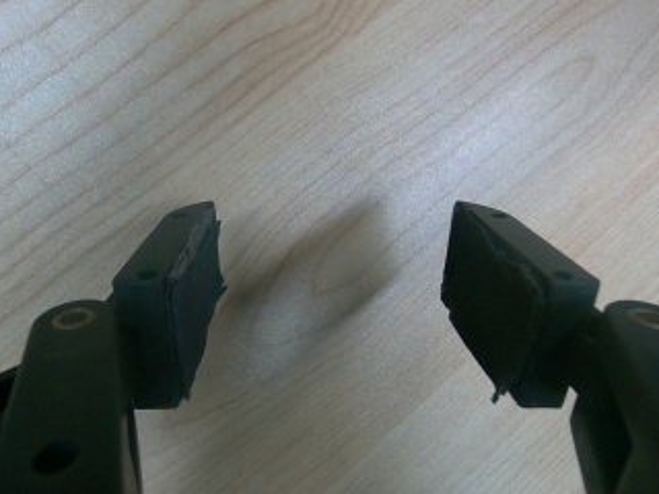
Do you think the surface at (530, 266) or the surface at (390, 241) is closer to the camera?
It's the surface at (530, 266).
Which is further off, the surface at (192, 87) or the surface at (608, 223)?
Probably the surface at (608, 223).
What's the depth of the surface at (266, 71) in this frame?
I'd estimate 11 cm.
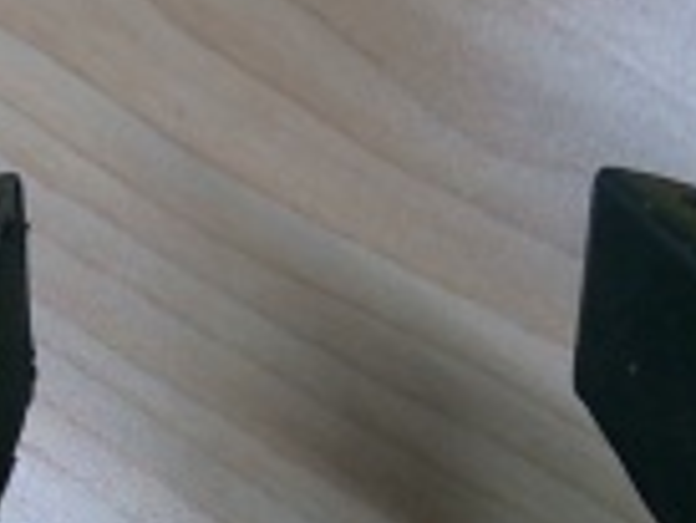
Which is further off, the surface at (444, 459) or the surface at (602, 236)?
Probably the surface at (444, 459).
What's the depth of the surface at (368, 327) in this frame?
I'd estimate 15 cm.
